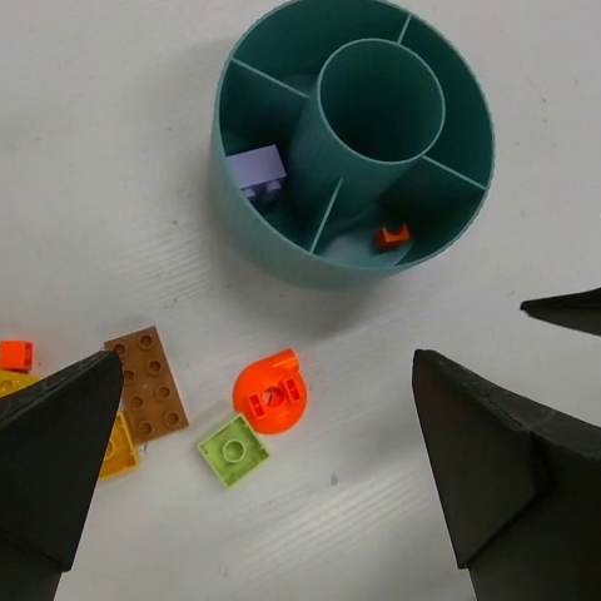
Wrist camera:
camera frame: the location of the lime lego near (233,448) relative to the purple lego near (258,172), as left/right, up/down, forward/back distances? In inches, please. 0.6 to the left, 6.2 down, 0.8 forward
In the photo, is the purple lego near (258,172) further right or further left than the small orange lego near (391,236)? left
Picture the camera frozen in place: which way must the brown plate near (147,381) move to reach the horizontal centre of the image? right
In the image, does the brown plate near (147,381) appear up or down from the teal bowl near (254,238)? down
In this photo, is the gripper on the right or the left side of the tiny orange brick near (14,356)? right
